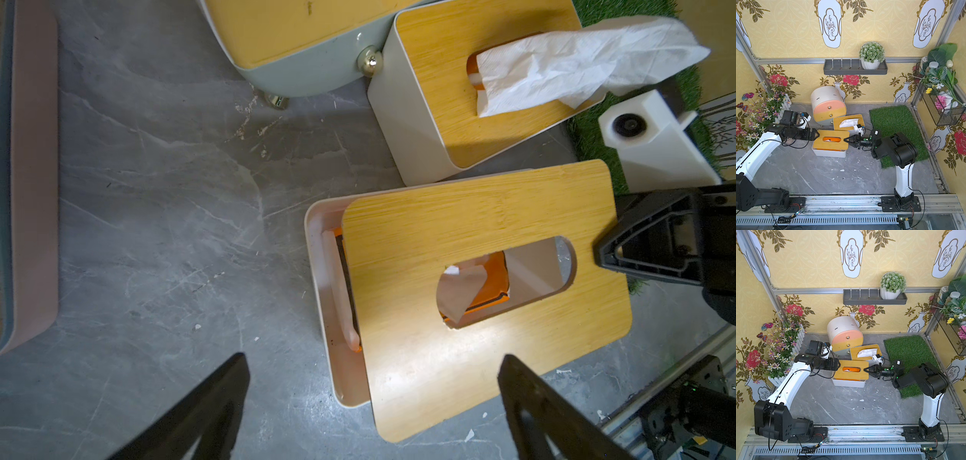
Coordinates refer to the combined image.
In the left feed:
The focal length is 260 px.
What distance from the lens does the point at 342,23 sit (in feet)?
0.56

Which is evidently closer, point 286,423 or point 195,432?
point 195,432

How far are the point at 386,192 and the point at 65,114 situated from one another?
0.907 feet

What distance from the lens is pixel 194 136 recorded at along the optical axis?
0.24 meters

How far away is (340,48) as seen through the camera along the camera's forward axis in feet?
0.65

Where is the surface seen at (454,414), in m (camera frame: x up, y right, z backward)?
(-0.104, 0.048, -0.149)

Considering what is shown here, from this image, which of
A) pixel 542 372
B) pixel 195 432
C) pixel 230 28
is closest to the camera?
pixel 195 432

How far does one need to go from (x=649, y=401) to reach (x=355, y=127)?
0.55 metres

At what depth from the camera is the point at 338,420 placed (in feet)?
0.83

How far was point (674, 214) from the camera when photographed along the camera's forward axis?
18.4cm

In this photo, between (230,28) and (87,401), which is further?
(87,401)

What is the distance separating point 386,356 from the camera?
0.454 ft

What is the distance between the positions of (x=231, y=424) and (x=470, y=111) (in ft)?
0.77

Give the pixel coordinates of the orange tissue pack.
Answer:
[491, 278]

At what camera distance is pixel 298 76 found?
20.1 cm

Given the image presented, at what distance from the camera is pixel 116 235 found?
0.699ft

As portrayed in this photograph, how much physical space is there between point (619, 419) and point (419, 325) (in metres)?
0.43

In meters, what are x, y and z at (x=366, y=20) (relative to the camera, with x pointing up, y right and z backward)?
(0.135, -0.002, -0.183)
